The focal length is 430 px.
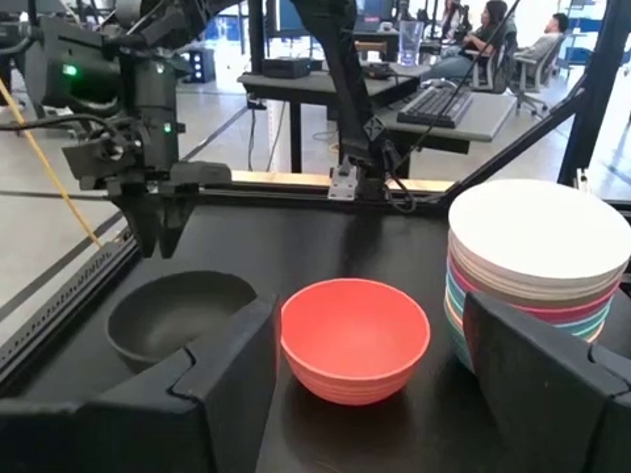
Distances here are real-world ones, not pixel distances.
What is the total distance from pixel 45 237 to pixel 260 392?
2.791 metres

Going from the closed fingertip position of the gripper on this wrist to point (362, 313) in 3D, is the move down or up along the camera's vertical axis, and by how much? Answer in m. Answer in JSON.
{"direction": "down", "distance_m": 0.068}

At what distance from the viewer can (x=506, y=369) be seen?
0.083m

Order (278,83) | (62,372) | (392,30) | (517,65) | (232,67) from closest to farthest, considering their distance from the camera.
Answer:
1. (62,372)
2. (278,83)
3. (392,30)
4. (517,65)
5. (232,67)

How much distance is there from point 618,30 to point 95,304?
0.859 meters

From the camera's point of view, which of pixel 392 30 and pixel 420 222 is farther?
pixel 392 30

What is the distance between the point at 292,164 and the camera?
7.305 feet

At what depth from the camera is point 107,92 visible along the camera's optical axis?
1.353 ft

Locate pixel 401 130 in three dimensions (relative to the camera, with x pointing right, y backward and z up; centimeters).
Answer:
(23.6, -115.5, 28.9)

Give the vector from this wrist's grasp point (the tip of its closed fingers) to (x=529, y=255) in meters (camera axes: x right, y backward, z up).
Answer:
(0.159, -0.229, 0.005)

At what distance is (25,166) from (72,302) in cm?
354.7

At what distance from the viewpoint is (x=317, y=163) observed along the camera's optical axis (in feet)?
10.802

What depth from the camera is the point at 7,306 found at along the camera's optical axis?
188.0cm

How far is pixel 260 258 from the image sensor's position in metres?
0.668

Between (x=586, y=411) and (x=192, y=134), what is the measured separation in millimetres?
4568

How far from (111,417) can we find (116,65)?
1.477 feet

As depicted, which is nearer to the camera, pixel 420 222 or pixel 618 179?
pixel 420 222

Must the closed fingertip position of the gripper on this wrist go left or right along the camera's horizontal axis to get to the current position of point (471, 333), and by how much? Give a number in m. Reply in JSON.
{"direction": "right", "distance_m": 0.022}

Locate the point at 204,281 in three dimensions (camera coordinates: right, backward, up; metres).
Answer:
(-0.136, -0.530, -0.056)

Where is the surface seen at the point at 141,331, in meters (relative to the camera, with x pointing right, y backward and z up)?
(-0.196, -0.487, -0.108)

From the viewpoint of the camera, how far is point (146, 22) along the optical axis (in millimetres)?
406

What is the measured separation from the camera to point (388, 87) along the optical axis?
122.7cm

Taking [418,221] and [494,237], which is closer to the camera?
[494,237]

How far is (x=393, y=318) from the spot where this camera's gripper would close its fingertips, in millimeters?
369

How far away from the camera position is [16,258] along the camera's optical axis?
223.6cm

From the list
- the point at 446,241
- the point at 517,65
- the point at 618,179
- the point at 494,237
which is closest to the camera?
the point at 494,237

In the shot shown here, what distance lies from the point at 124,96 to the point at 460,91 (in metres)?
1.283
